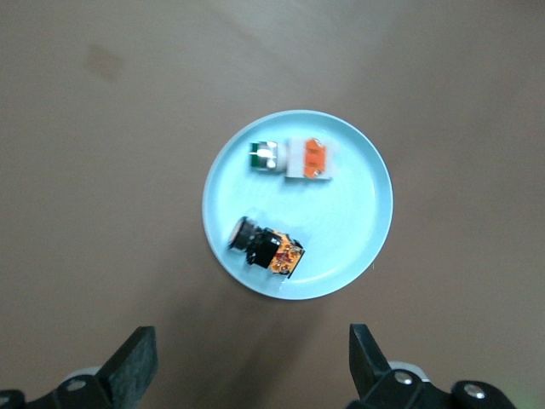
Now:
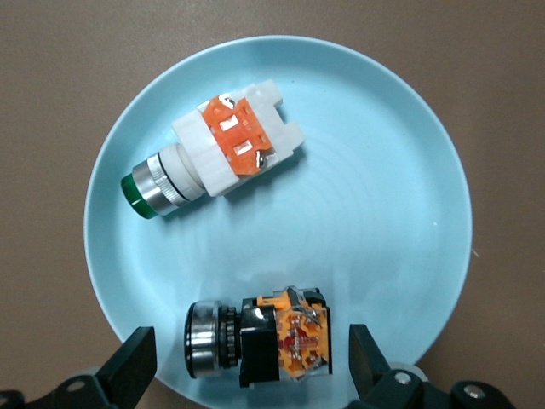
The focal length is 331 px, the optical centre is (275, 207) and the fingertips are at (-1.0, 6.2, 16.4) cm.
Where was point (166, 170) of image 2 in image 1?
[276, 153]
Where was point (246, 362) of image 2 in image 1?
[258, 254]
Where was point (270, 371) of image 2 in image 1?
[265, 263]
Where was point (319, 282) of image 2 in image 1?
[302, 239]
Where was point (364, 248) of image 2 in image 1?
[329, 235]
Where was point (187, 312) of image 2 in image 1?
[240, 219]
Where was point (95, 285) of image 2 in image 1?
[207, 182]
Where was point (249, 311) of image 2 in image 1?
[269, 233]
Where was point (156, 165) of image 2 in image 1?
[272, 148]
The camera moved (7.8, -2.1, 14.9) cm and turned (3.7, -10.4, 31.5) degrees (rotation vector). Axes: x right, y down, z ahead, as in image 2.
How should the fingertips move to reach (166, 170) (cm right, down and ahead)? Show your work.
Match in image 1: (276, 153)
Lens distortion: small
Corrected for the turn = (276, 153) rotated by (-3.7, 10.4, -31.5) degrees = (311, 165)
Parallax in x = 311 - 166 = 145 px
Pixels from centre = 311 - 275 = 36 px
Depth = (focal length * move right - pixels from centre * move ahead) / parallax = (331 * 7.8 - 36 * 14.9) / 145 = (2581.8 - 536.4) / 145 = 2045.4 / 145 = 14.1 cm
Right of the camera = (x - centre x) * depth / focal length = (166 - 275) * 14.1 / 331 = -4.6 cm
Down from the camera = (y - centre y) * depth / focal length = (170 - 207) * 14.1 / 331 = -1.6 cm
Offset = (right, down, depth) - fingertips = (-4.6, -1.6, 14.1) - (-1.0, 6.2, 16.4) = (-3.6, -7.8, -2.3) cm
Between the fingers? no
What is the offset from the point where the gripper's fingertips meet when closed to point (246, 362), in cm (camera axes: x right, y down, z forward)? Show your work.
Match in image 1: (258, 254)
Lens distortion: small
Corrected for the turn = (258, 254) rotated by (-3.7, 10.4, -31.5) degrees = (349, 261)
Parallax in x = 349 - 246 = 103 px
Pixels from centre = 349 - 275 = 74 px
Depth = (focal length * move right - pixels from centre * move ahead) / parallax = (331 * 7.8 - 74 * 14.9) / 103 = (2581.8 - 1102.6) / 103 = 1479.2 / 103 = 14.4 cm
Right of the camera = (x - centre x) * depth / focal length = (246 - 275) * 14.4 / 331 = -1.3 cm
Down from the camera = (y - centre y) * depth / focal length = (362 - 207) * 14.4 / 331 = 6.7 cm
Offset = (right, down, depth) - fingertips = (-1.3, 6.7, 14.4) - (-1.0, 6.2, 16.4) = (-0.3, 0.5, -2.0) cm
Between the fingers? yes
